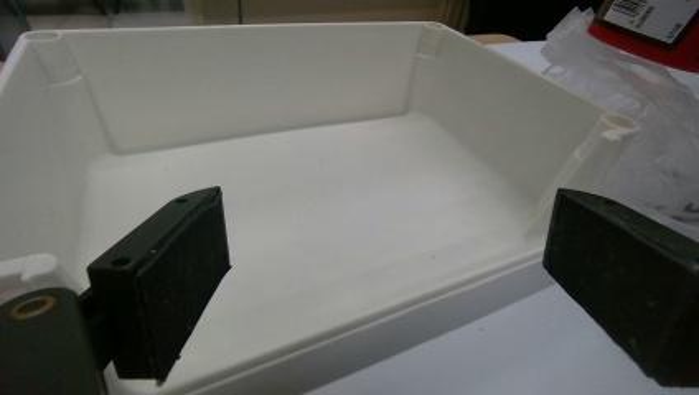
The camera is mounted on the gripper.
Query: Depth of the point at <38, 191> from the viewer? Tell me briefly.
Result: Close to 16cm.
Query: Depth reading at the point at <558, 334>? Tell me briefly.
Result: The point at <558, 334> sits about 18cm away.
Query: Nearer to camera: the point at <416, 226>, or the point at <567, 372>? Tell me briefly.
Result: Going with the point at <567, 372>.
Query: For this photo, is the point at <457, 223> or the point at <37, 132> closer to the camera? Tell me briefly.
Result: Pretty sure it's the point at <37, 132>.
Query: What's the depth to the point at <375, 218>? Tell me briefly.
Result: 23cm or so.
